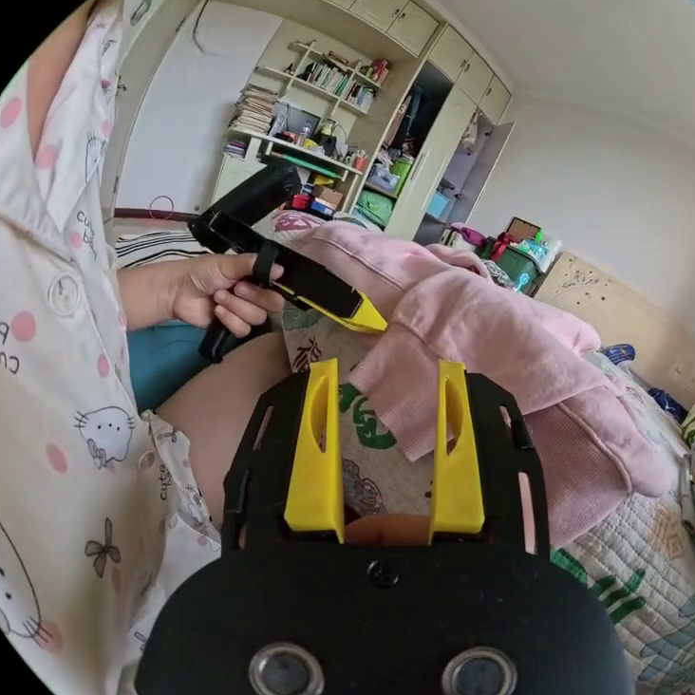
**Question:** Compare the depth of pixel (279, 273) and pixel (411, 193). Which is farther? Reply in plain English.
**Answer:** pixel (411, 193)

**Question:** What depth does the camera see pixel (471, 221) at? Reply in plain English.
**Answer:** Estimated at 339.8 cm.

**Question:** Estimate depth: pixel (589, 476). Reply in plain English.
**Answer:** It's roughly 16.8 cm from the lens.

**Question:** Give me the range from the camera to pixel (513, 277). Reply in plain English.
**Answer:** Depth: 252.7 cm.

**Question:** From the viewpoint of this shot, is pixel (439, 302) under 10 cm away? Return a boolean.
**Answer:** False

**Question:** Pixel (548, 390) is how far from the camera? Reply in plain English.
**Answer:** 21.5 cm from the camera.

